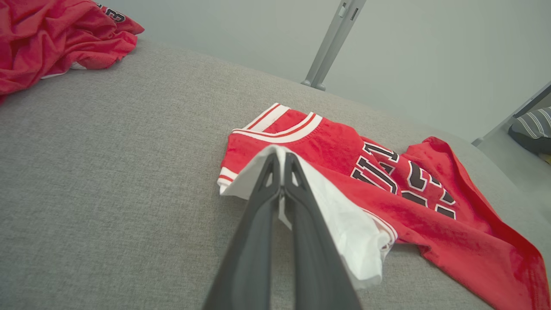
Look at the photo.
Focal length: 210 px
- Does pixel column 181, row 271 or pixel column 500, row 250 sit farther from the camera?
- Pixel column 500, row 250.
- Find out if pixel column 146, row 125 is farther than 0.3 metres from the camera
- No.
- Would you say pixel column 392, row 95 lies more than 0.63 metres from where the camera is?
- Yes.
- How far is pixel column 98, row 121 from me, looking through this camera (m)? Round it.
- ~0.20 metres.
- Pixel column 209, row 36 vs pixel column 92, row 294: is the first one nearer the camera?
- No.
